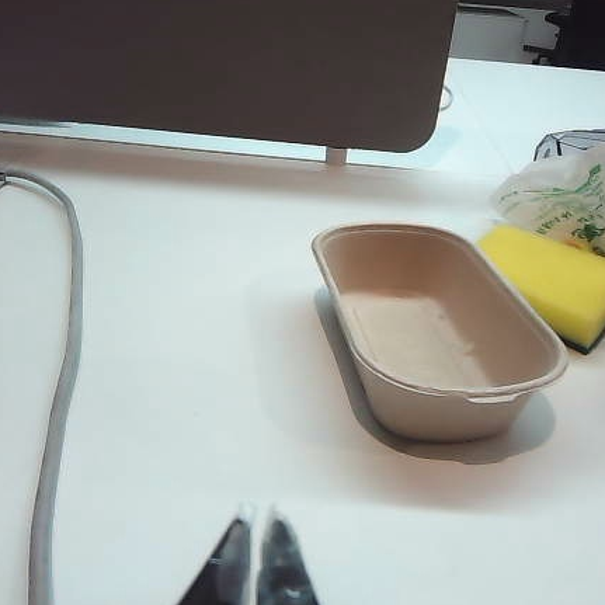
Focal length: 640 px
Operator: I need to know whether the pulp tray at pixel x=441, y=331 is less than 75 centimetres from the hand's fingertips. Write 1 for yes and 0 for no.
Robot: 1
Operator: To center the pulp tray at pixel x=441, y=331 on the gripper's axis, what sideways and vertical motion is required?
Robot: right 9.2 centimetres, down 11.0 centimetres
